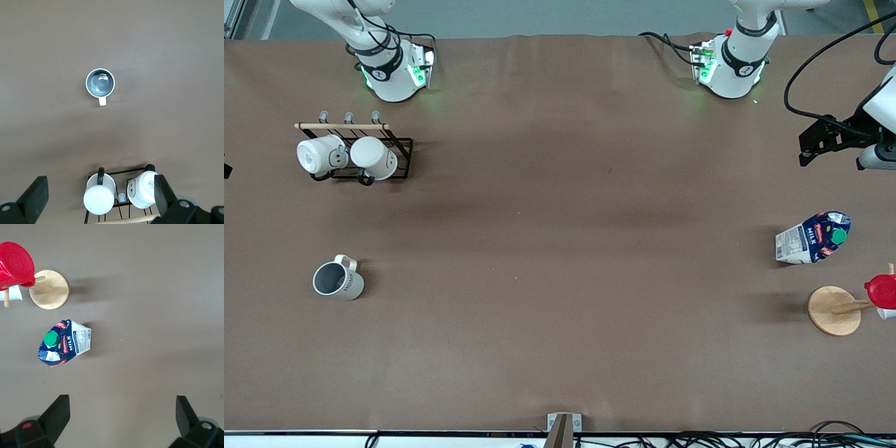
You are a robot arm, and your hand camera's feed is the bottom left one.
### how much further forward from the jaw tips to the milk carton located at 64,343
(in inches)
About 11.5 inches.

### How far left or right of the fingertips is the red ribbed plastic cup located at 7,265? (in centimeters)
Left by 19.3 centimeters.

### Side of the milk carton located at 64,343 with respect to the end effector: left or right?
Left.

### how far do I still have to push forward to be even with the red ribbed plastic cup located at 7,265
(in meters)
About 0.136 meters.

